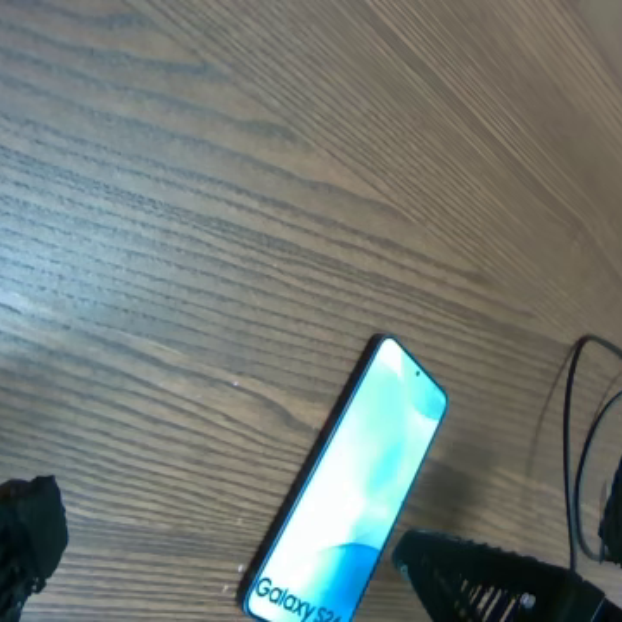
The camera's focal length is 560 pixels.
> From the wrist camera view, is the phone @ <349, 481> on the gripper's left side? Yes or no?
No
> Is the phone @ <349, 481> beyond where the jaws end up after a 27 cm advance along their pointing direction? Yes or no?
No
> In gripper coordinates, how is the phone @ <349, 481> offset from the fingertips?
1.9 cm to the right, then 13.8 cm down, then 15.6 cm forward
